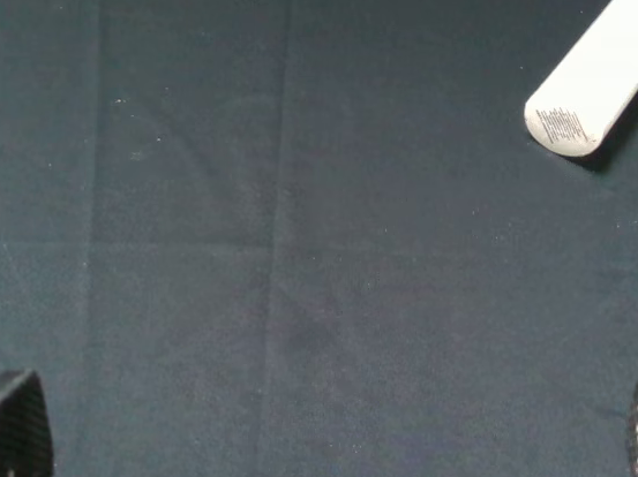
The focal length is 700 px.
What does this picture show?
A white object with a rounded end and fine dark lines printed on it lies on a dark, creased cloth.
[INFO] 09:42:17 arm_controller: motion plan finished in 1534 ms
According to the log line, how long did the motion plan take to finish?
1534 ms
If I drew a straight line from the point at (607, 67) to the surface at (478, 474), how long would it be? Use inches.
10.3 inches
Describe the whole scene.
A dark blue-grey cloth with fold creases and pale specks fills most of the view. A white, rounded-ended object pokes in at the top right, casting a shadow. Dark parts, probably of the gripper, show at the lower left and lower right edges.
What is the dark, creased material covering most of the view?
A cloth
